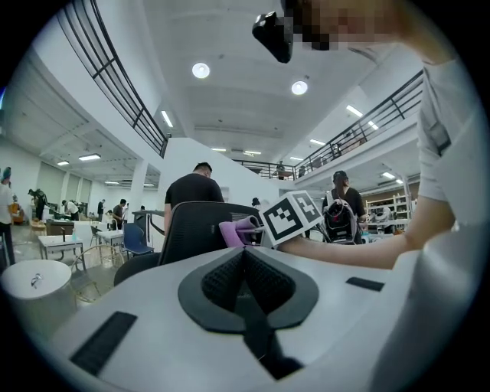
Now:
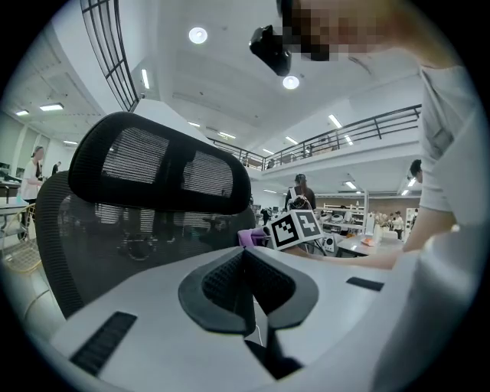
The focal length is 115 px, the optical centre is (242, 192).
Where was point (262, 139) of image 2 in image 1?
[287, 149]
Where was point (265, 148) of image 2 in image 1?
[292, 156]
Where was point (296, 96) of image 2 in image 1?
[309, 99]
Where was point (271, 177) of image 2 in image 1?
[305, 184]
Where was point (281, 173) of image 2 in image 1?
[314, 179]
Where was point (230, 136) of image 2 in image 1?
[255, 153]
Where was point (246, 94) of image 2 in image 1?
[261, 110]
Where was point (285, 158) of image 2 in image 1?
[315, 162]
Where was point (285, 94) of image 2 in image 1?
[297, 99]
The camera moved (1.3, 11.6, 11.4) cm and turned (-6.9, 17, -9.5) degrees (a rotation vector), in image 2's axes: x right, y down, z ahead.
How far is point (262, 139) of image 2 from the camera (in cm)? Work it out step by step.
Match in image 1: (287, 149)
Lens distortion: small
With the camera's turn undone = (287, 149) rotated by (6.9, -17, 9.5) degrees = (259, 142)
Shift in x = 259 - 262 = -3 px, too small to triangulate
Depth ≈ 686.4 cm
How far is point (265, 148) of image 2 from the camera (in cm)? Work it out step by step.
Match in image 1: (292, 156)
Lens distortion: small
With the camera's turn undone = (292, 156) rotated by (6.9, -17, 9.5) degrees = (262, 150)
Shift in x = 262 - 265 = -3 px, too small to triangulate
Depth ≈ 798.9 cm
